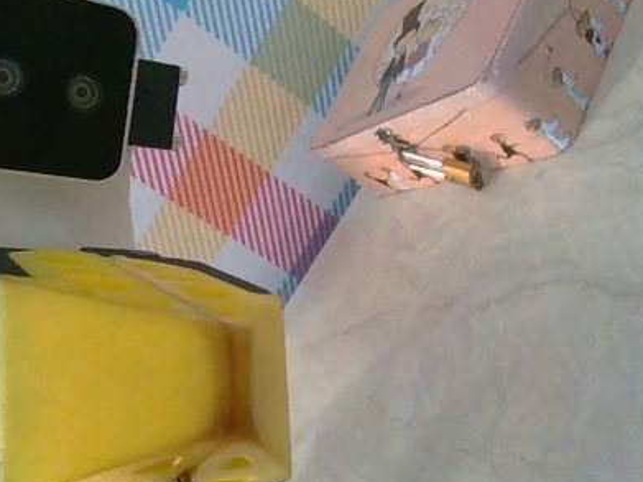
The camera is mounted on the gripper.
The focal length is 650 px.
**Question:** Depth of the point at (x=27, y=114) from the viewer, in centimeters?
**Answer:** About 15.1 cm

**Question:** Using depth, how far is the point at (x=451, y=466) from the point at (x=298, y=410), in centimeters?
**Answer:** About 20.3 cm

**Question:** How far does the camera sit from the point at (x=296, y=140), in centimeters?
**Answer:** About 76.8 cm

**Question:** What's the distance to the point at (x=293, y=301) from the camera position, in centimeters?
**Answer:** About 70.1 cm

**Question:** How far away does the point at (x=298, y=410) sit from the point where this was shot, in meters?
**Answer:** About 0.573 m

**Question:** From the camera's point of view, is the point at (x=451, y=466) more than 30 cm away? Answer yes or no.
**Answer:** Yes

